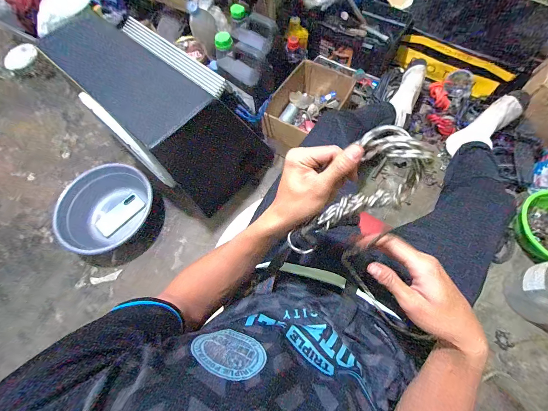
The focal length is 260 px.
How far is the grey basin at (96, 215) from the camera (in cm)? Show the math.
Edge pixels: (54, 208), (151, 208)
Physical size ~ 33.2 cm
Size in the image = 151 - 54 = 97 px
Distance from the camera = focal length * physical size / size in the image = 260 * 33.2 / 97 = 89.0 cm
